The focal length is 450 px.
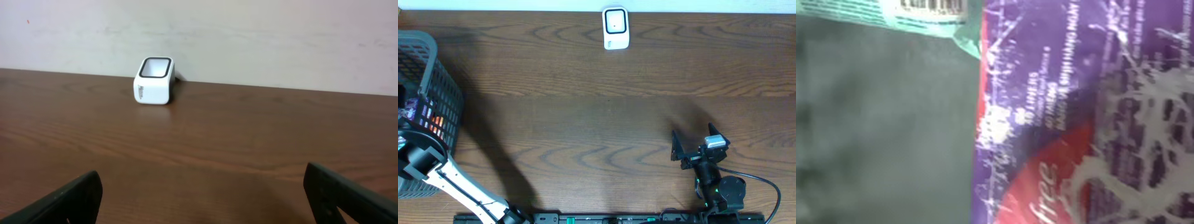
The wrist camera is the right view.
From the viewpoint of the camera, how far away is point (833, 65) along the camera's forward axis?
0.725 ft

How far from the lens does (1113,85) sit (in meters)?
0.12

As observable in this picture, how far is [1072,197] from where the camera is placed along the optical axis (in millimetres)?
134

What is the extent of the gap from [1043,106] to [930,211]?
0.12 metres

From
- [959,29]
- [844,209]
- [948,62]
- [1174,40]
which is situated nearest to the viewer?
[1174,40]

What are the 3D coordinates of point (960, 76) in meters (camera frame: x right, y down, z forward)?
(-0.015, -0.016, 0.203)

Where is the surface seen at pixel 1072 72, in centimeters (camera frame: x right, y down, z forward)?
(2.2, -1.1, 12.7)

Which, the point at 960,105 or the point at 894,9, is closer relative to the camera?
the point at 894,9

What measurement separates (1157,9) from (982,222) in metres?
0.09

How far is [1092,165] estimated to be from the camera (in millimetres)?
131

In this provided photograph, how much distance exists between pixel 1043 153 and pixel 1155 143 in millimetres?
33

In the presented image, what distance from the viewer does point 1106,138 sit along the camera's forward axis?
128 millimetres

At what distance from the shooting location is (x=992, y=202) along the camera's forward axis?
14.4 centimetres

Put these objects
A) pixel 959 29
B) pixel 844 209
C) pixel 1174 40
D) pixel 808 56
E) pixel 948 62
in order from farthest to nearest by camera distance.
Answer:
pixel 844 209 → pixel 808 56 → pixel 948 62 → pixel 959 29 → pixel 1174 40

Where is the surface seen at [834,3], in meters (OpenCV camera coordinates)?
(-0.061, -0.042, 0.180)

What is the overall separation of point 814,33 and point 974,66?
0.08 metres

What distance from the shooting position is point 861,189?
23.8 centimetres

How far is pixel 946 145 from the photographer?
21.5 cm

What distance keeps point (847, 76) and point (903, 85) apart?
0.03 metres

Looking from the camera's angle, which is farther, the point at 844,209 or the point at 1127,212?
the point at 844,209

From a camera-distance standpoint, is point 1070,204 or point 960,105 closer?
point 1070,204

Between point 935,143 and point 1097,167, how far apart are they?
0.10 m

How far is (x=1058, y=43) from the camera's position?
127mm
